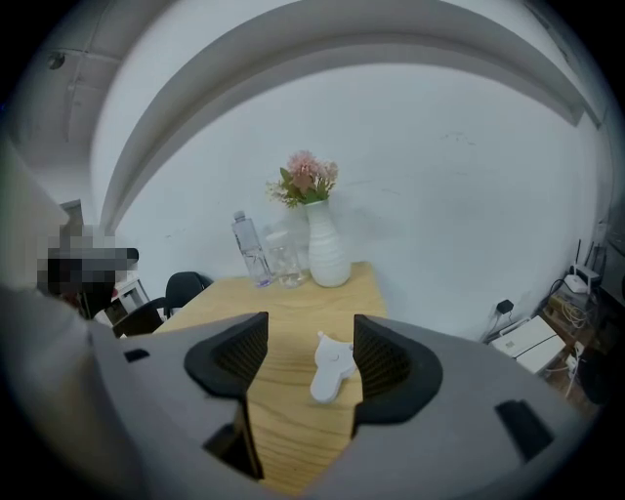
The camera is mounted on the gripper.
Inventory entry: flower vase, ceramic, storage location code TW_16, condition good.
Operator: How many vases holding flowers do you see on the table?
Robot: Just one vase
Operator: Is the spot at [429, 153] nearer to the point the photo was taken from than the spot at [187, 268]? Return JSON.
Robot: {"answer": true}
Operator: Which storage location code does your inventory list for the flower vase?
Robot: The storage location code is TW_16.
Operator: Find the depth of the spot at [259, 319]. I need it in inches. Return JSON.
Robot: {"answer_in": 3.3}
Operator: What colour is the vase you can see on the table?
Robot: The vase is white.
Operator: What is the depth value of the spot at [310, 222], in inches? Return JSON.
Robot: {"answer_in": 12.5}
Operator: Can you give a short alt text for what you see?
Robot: Gripper over a wooden table with flowers
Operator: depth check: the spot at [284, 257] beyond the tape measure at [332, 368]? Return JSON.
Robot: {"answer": true}
